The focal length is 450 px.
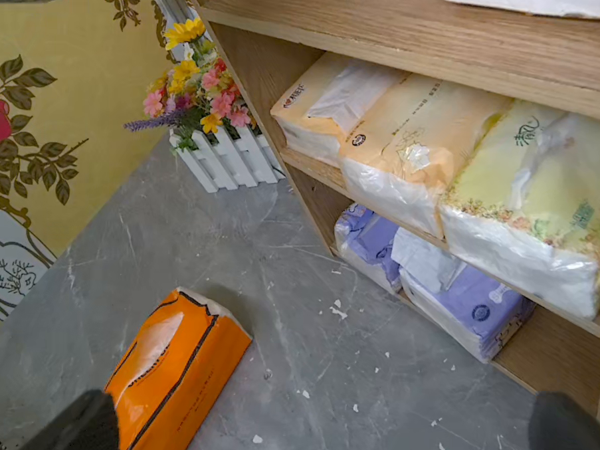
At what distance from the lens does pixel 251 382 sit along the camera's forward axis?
0.50 m

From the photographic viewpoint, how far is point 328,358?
488 mm

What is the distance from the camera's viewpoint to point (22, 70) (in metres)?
0.72

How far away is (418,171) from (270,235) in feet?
1.13

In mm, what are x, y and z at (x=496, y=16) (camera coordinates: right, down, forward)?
(92, -90, 195)

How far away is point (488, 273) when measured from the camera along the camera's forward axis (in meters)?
0.28

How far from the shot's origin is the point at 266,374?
503 mm

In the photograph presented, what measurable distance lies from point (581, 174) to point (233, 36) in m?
0.27

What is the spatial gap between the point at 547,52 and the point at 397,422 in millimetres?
346

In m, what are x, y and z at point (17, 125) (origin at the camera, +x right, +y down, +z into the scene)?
(-0.458, -0.155, 0.732)

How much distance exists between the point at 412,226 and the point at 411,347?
176 millimetres

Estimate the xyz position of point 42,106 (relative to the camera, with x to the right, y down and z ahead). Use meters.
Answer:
(-0.435, -0.190, 0.756)

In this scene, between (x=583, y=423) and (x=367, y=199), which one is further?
(x=367, y=199)

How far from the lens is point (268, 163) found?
2.155ft

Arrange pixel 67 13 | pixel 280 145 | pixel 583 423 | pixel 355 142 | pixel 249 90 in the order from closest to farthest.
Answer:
pixel 583 423, pixel 355 142, pixel 249 90, pixel 280 145, pixel 67 13

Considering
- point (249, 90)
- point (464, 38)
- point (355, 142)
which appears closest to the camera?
point (464, 38)

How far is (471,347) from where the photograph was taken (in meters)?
0.39

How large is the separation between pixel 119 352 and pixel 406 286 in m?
0.38

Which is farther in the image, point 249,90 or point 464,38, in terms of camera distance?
point 249,90

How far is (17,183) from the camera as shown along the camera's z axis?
74.9 centimetres

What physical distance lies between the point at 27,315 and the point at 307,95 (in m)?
0.56

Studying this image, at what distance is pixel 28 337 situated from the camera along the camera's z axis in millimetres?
670

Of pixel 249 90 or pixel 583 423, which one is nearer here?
pixel 583 423
